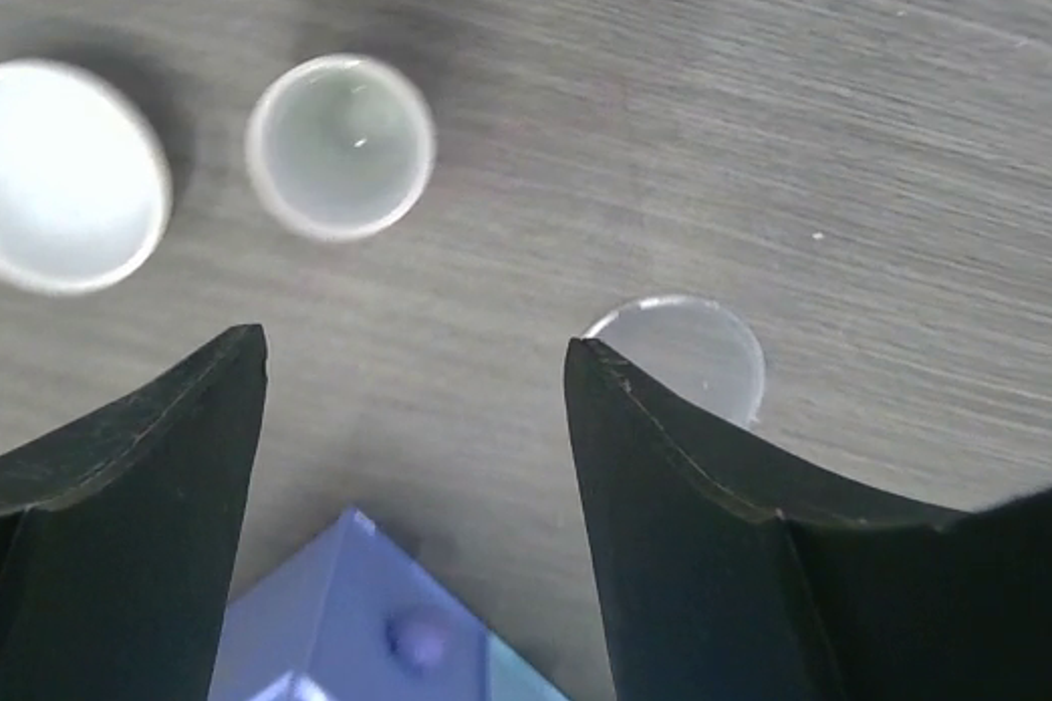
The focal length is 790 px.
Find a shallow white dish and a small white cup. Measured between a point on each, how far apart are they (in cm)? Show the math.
Shallow white dish: pixel (49, 170), depth ≈ 22.2 cm
Small white cup: pixel (339, 146), depth ≈ 22.8 cm
Offset in the image plane ≈ 8.2 cm
Depth offset = 22.8 - 22.2 = 0.6 cm
Straight-line distance = sqrt(offset in the image plane^2 + depth offset^2) = sqrt(8.2^2 + 0.6^2) = 8.2 cm
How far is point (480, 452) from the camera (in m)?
0.265
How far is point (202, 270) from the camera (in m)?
0.247
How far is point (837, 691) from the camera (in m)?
0.058
